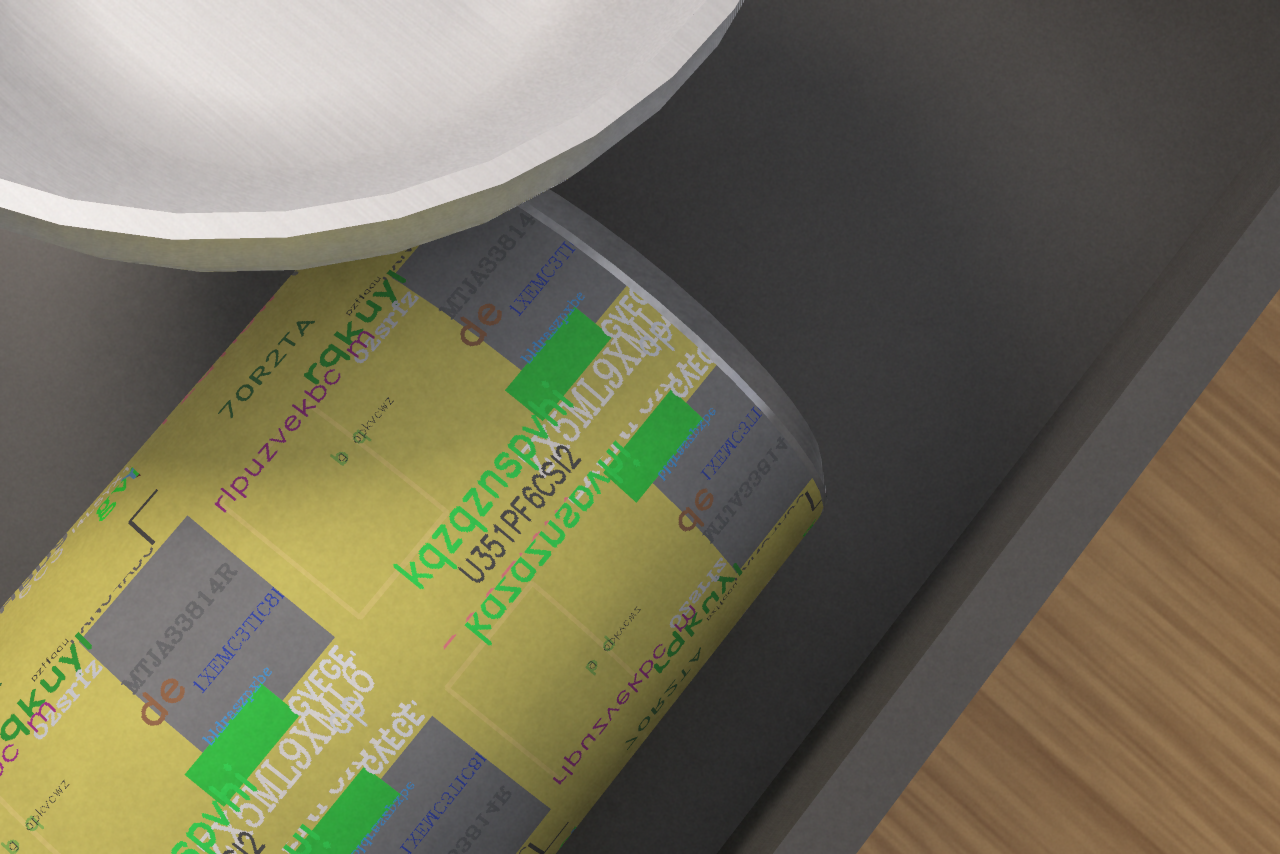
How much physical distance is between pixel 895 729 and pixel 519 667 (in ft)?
0.140

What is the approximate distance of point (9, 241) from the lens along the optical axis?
287 millimetres

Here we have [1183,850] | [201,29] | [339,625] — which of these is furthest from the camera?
[1183,850]

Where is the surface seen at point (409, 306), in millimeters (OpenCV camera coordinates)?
(-27, -14, 214)

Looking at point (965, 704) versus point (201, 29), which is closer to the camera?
point (965, 704)

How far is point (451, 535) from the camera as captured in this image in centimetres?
20.6

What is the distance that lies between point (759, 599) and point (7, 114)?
0.128 m

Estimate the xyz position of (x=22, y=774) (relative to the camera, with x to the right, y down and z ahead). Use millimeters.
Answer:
(-68, 38, 202)

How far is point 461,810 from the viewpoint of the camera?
0.210 m

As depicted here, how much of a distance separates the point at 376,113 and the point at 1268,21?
15.5 centimetres

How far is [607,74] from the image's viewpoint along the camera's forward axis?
0.221 metres

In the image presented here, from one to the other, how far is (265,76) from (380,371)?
0.045 meters

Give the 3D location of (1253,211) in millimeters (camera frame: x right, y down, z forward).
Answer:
(75, -26, 225)

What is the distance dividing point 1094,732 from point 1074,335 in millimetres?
61

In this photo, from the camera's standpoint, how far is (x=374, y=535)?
205mm

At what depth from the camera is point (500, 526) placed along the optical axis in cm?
20.7

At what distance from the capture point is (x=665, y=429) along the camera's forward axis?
213mm

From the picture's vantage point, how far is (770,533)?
22.8 cm

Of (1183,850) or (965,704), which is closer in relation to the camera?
(965,704)

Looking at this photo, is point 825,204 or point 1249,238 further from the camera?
point 825,204

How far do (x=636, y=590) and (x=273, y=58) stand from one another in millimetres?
81

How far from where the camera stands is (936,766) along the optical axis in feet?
0.911

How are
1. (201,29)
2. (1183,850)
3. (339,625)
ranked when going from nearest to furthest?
(339,625), (201,29), (1183,850)
